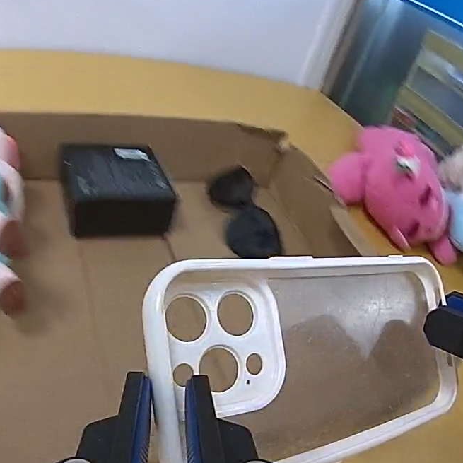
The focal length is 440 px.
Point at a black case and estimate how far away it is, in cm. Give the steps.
Position in the image: (120, 186)
Opposite edges: (63, 191), (174, 191)
Size in pixels = 174 - 63 = 111 px
Physical size ≈ 10.4 cm
Distance = focal length · physical size / size in pixels = 440 · 10.4 / 111 = 41.2 cm
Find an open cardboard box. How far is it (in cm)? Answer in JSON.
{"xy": [39, 387], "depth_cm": 28.2}
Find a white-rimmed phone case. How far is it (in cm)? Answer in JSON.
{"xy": [349, 346], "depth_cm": 16.0}
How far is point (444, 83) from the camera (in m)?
0.765
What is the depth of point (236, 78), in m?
0.912
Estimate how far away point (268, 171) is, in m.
0.538
